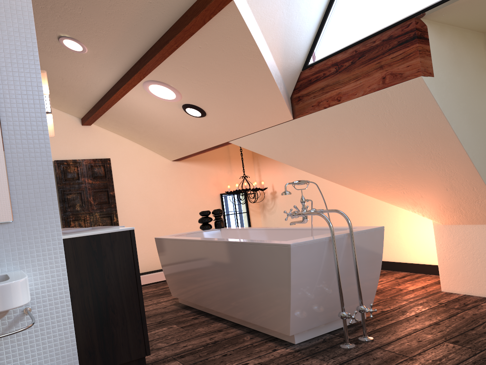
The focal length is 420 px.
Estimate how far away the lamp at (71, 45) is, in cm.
334.9
